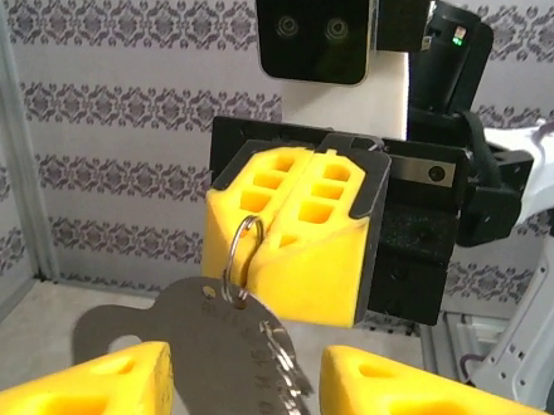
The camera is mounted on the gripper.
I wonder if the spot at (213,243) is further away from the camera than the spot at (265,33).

No.

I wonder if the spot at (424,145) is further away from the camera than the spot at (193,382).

Yes.

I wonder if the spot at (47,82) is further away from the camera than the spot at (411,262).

Yes.

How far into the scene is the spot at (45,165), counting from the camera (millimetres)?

It's roughly 889 millimeters from the lens.

